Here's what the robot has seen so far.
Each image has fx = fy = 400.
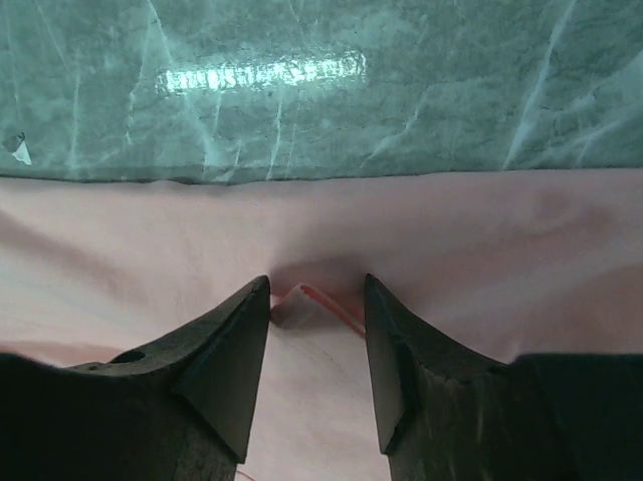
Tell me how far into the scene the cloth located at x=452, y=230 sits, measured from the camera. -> 5.4 inches
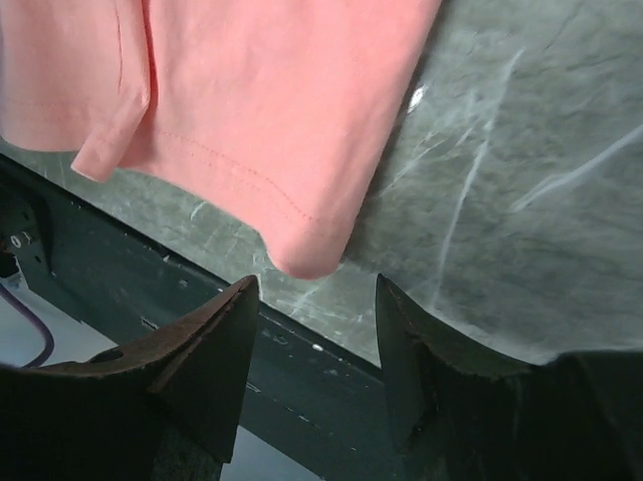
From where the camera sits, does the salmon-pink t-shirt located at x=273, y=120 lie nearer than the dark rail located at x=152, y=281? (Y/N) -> Y
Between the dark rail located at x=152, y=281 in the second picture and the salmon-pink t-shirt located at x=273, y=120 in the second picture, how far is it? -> 6.0 inches
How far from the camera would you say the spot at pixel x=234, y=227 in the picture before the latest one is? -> 6.1 inches
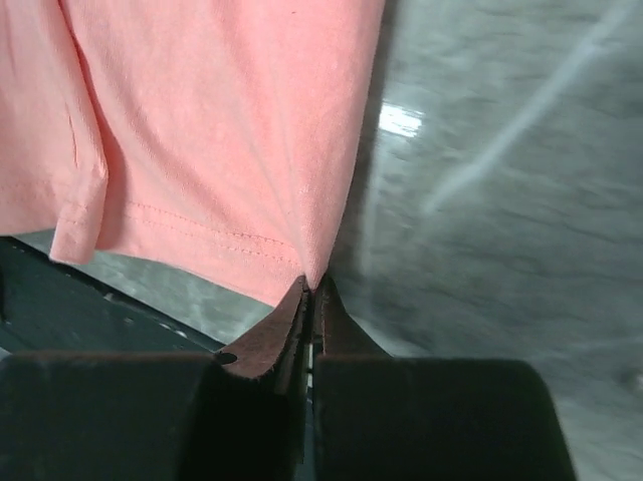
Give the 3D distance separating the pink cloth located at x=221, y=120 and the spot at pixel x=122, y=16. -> 1.8 inches
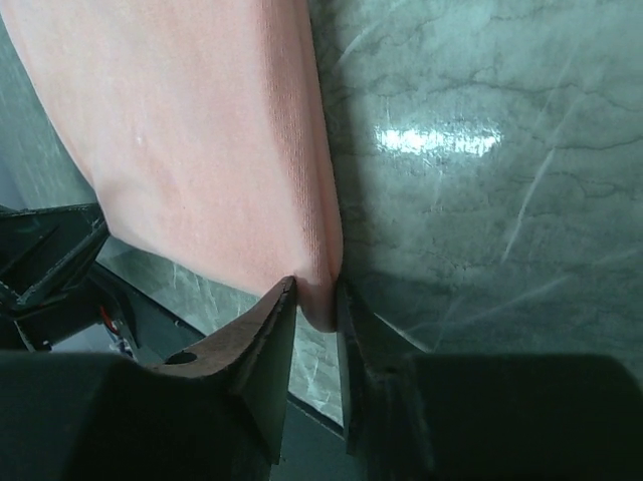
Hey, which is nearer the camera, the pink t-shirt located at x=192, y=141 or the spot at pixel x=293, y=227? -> the spot at pixel x=293, y=227
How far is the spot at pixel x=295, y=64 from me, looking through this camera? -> 4.4 inches
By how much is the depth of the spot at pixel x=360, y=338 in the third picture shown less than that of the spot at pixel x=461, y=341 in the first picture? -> 2.5 inches
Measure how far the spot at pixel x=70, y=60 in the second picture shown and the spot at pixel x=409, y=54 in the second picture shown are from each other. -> 6.3 inches
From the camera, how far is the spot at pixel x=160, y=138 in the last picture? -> 7.0 inches
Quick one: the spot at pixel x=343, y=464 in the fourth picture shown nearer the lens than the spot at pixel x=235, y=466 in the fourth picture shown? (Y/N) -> N
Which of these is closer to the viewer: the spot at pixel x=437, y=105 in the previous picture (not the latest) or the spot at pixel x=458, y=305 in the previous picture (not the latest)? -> the spot at pixel x=437, y=105 in the previous picture (not the latest)
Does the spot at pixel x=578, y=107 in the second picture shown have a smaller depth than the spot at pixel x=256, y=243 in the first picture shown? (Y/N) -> Y
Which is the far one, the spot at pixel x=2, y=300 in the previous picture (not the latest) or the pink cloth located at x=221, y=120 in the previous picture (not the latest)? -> the spot at pixel x=2, y=300 in the previous picture (not the latest)
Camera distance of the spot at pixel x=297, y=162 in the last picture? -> 4.8 inches
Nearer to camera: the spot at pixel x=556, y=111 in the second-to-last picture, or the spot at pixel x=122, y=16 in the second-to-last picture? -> the spot at pixel x=556, y=111 in the second-to-last picture
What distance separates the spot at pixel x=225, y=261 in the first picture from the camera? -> 6.3 inches
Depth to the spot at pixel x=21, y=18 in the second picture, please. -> 6.8 inches
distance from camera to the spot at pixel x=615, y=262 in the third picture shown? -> 4.1 inches
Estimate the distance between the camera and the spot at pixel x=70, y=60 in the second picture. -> 7.1 inches
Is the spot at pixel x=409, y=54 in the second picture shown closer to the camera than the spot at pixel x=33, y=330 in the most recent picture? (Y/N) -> Y
